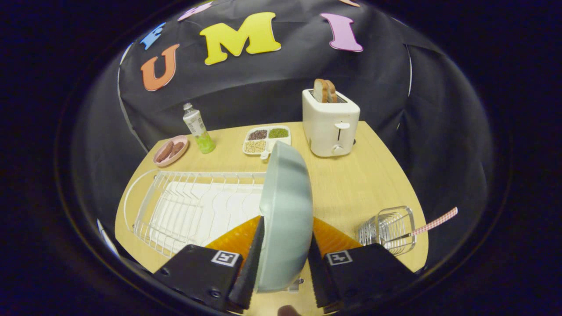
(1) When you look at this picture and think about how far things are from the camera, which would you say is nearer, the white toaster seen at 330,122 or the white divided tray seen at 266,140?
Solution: The white toaster
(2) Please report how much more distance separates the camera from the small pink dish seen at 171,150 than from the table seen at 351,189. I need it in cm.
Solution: 19.4 cm
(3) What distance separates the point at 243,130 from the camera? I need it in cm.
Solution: 59.1 cm
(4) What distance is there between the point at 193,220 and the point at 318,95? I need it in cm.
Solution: 53.0 cm
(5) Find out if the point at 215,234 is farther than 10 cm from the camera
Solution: Yes
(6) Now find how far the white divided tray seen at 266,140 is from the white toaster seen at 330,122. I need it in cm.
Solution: 24.7 cm
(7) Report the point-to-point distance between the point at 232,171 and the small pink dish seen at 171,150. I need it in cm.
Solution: 41.0 cm
